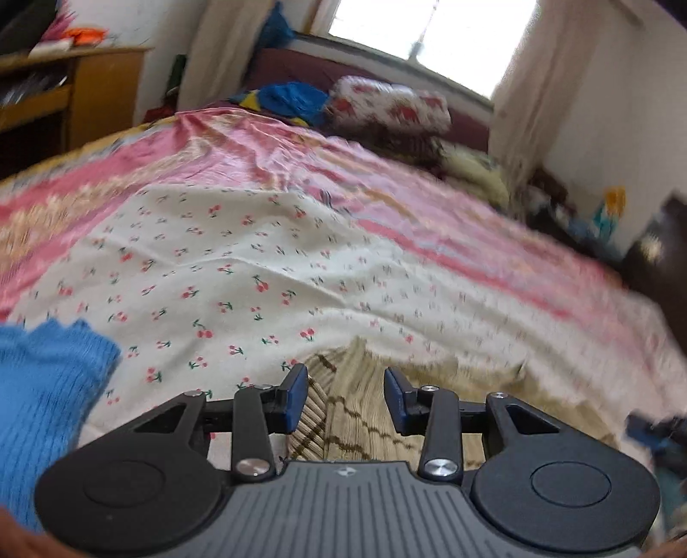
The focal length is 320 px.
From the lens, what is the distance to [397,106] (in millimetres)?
1266

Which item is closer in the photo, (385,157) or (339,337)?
(339,337)

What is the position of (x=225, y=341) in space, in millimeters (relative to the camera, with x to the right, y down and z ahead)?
(-93, 34, 234)

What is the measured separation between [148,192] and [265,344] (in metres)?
0.272

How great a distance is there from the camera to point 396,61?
1.625 metres

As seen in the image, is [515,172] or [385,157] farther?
[515,172]

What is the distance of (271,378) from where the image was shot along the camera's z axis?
0.722 ft

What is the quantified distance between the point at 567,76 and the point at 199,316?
2.402m

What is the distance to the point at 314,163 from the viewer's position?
2.176 feet

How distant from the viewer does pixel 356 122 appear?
4.237ft

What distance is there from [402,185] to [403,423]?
2.424 ft

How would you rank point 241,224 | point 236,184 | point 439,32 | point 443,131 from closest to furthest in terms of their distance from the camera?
point 241,224 → point 236,184 → point 443,131 → point 439,32

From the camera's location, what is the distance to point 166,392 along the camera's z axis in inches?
7.14

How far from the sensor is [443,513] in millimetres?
46

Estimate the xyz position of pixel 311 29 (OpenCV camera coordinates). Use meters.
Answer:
(-0.226, -1.741, 1.518)

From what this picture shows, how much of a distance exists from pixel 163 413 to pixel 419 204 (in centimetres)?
69.3

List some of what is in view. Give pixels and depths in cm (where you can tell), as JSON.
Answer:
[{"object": "beige ribbed knit garment", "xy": [364, 412], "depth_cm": 20.6}, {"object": "pink patterned bedspread", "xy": [265, 158], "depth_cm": 58.7}, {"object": "floral pillow", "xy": [390, 104], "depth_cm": 126.5}, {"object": "wooden cabinet", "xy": [72, 98]}]

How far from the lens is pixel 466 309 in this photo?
414mm
